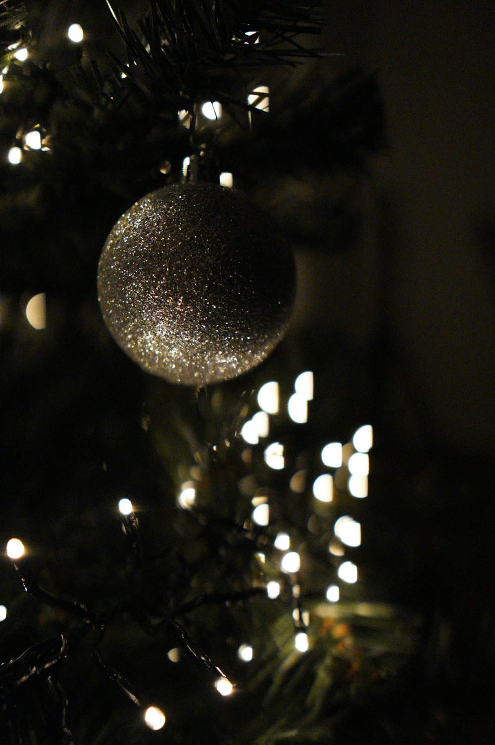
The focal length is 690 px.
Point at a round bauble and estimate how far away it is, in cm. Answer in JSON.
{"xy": [196, 283], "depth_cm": 20.6}
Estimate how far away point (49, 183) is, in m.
0.26
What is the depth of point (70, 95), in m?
0.24
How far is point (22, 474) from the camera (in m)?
0.28
